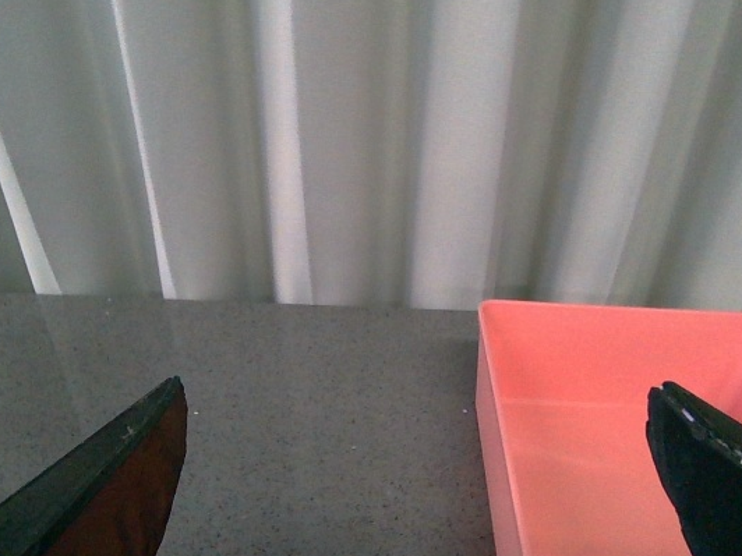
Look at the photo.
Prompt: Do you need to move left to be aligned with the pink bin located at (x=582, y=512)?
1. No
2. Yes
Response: 1

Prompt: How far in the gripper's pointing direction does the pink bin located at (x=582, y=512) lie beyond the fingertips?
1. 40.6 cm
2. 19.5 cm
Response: 2

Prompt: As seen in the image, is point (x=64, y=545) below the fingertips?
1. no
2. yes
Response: 2

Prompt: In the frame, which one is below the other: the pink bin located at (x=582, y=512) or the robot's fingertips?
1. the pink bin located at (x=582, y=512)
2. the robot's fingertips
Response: 1

